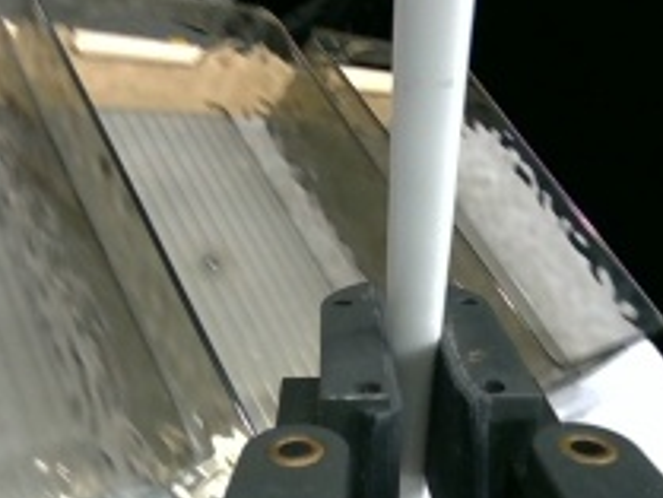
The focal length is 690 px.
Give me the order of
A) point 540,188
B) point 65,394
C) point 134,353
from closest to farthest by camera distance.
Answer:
1. point 134,353
2. point 65,394
3. point 540,188

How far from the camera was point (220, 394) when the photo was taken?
0.24 meters

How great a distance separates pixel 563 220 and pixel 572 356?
9.8 cm

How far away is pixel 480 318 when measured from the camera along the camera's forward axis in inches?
3.81

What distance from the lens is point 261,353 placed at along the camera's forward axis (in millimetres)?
355

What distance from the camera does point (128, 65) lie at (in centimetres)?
41.0

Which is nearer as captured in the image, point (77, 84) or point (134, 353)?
point (134, 353)

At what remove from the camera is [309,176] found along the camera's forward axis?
0.45 m

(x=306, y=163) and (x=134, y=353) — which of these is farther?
(x=306, y=163)

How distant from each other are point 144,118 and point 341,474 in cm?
39.3

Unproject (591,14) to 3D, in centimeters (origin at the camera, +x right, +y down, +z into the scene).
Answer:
(43.2, -38.9, 116.0)

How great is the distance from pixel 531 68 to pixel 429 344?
1.25m

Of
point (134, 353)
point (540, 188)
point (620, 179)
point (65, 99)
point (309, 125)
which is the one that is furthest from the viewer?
point (620, 179)

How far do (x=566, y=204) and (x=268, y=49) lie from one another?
0.23 metres

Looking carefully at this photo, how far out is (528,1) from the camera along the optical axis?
1.24m

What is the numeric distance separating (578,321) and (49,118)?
14.66 inches

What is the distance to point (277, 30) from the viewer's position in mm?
444

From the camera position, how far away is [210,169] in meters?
0.43

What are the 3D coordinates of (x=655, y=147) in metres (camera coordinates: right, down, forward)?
(0.512, -0.160, 1.091)

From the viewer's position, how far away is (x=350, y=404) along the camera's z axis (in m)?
0.08

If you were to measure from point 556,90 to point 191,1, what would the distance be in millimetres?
941

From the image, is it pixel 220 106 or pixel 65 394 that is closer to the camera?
pixel 65 394

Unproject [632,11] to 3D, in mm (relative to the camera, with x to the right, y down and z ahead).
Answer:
(480, -378, 1110)
